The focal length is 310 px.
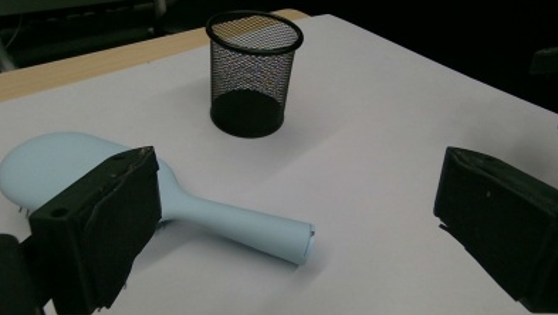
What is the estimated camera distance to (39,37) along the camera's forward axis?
162.8cm

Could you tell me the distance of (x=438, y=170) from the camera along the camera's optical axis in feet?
1.080

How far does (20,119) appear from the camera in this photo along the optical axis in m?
0.300

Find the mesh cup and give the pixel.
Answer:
(253, 75)

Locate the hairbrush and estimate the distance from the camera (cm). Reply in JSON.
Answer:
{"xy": [190, 203], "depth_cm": 22.2}

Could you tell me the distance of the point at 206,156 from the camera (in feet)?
0.978

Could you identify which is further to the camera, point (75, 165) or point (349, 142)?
point (349, 142)

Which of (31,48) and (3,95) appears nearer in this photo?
(3,95)

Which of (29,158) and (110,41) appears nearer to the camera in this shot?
(29,158)

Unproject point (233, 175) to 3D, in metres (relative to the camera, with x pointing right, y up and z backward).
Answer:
(-0.042, -0.017, -0.286)

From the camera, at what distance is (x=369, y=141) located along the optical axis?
34.9 centimetres

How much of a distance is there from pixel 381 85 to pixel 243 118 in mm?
236

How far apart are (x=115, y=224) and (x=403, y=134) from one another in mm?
354

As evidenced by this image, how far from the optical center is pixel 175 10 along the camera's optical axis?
1056mm

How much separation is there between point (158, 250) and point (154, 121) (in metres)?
0.153

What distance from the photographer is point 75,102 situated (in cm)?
32.9

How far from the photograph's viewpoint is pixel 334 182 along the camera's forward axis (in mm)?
296

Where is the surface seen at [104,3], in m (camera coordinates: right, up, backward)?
(-0.906, 0.799, -1.591)

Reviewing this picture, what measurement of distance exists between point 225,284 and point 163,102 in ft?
0.730
